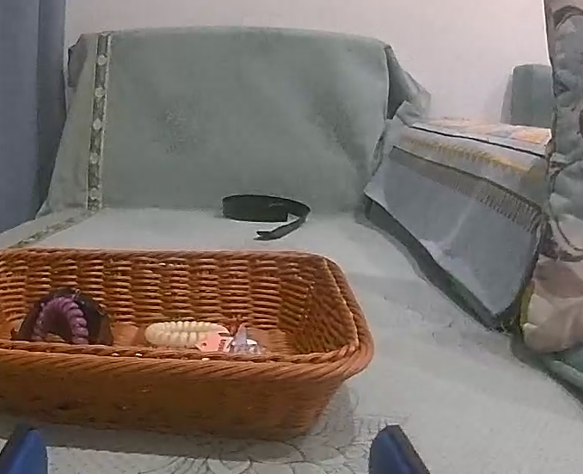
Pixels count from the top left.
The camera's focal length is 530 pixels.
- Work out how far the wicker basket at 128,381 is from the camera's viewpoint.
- 25.2 cm
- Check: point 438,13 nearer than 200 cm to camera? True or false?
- True
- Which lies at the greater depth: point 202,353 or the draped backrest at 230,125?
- The draped backrest at 230,125
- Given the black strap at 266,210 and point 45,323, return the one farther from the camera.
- The black strap at 266,210
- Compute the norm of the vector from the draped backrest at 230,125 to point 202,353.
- 102.4 cm
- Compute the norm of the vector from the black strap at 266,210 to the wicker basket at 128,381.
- 87.0 cm
